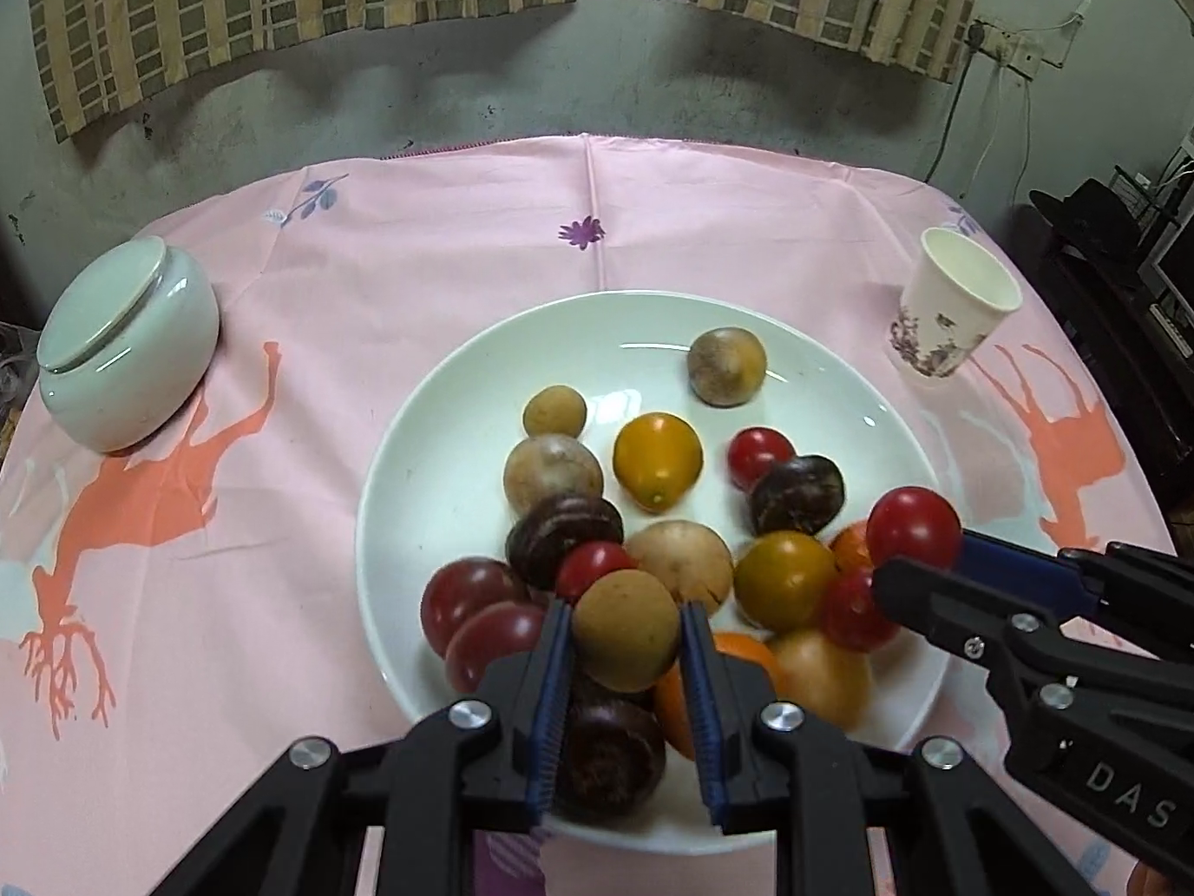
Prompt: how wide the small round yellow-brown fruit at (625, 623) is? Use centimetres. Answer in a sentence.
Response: Width-wise, the small round yellow-brown fruit at (625, 623) comes in at 2.6 centimetres.

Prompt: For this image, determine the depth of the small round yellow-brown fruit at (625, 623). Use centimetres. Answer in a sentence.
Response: In this image, the depth of the small round yellow-brown fruit at (625, 623) is roughly 11.0 centimetres.

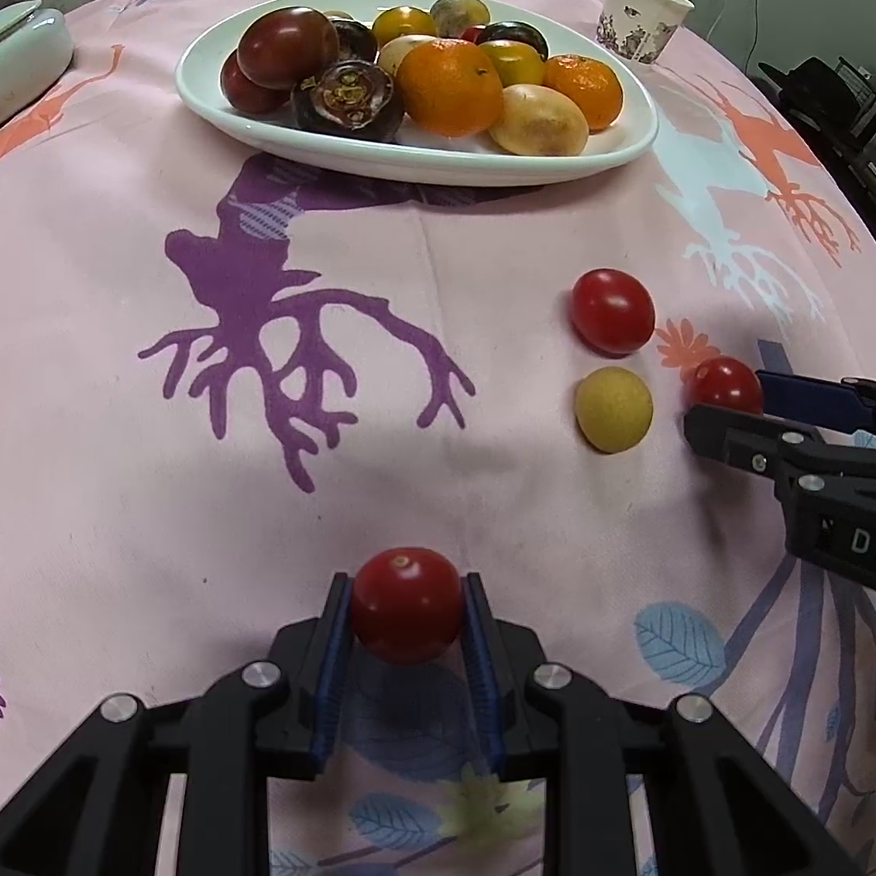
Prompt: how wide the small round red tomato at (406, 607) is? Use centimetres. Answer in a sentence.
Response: Width-wise, the small round red tomato at (406, 607) comes in at 2.6 centimetres.

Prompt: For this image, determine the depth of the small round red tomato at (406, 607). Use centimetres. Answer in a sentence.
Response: In this image, the depth of the small round red tomato at (406, 607) is roughly 10.3 centimetres.

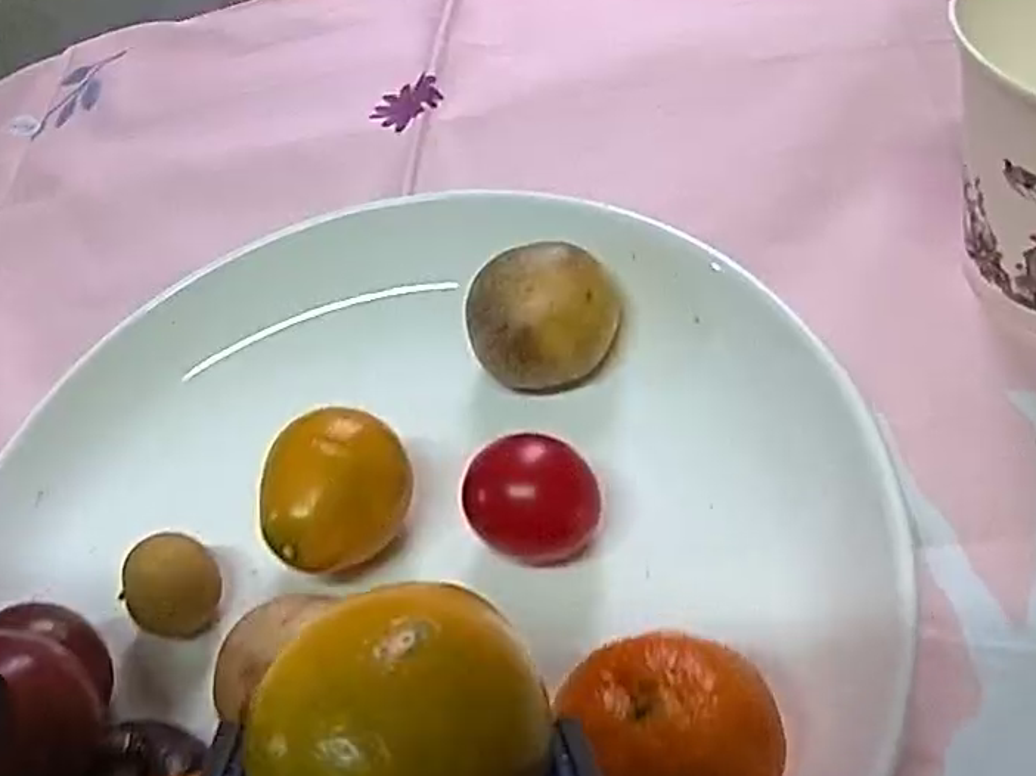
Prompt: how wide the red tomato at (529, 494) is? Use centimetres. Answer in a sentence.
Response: Width-wise, the red tomato at (529, 494) comes in at 3.3 centimetres.

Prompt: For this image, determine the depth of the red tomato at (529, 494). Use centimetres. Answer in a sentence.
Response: In this image, the depth of the red tomato at (529, 494) is roughly 20.5 centimetres.

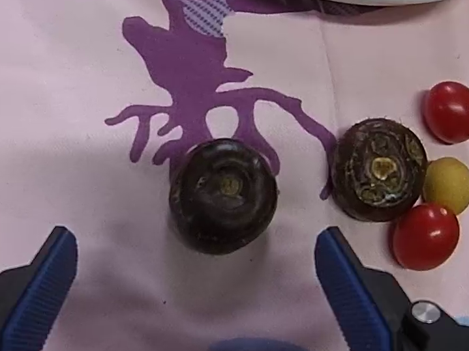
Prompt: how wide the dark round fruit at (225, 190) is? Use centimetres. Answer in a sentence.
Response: Width-wise, the dark round fruit at (225, 190) comes in at 4.0 centimetres.

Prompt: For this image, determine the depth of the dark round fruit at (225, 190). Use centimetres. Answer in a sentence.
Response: In this image, the depth of the dark round fruit at (225, 190) is roughly 14.5 centimetres.

